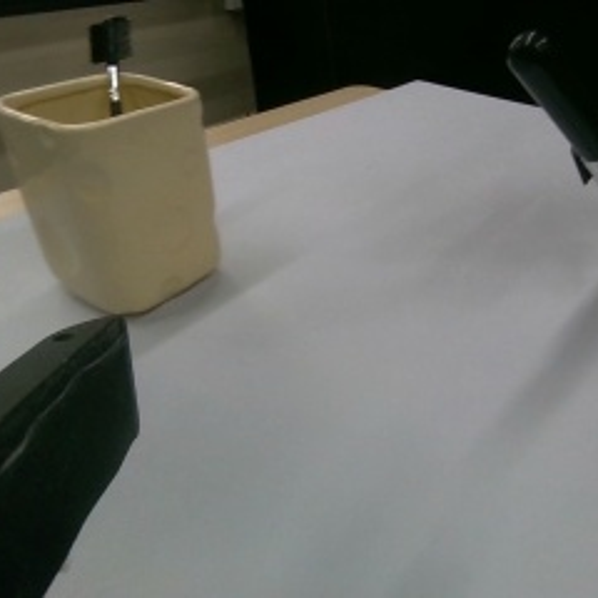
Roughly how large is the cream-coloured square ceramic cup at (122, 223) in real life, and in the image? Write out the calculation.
True size ≈ 13.4 cm
Endpoints: (90, 78), (142, 309)
Apparent size = √((142 − 90)² + (309 − 78)²) = 237 px
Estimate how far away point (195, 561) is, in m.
0.188
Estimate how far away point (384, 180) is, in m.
0.452
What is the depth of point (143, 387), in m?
0.257
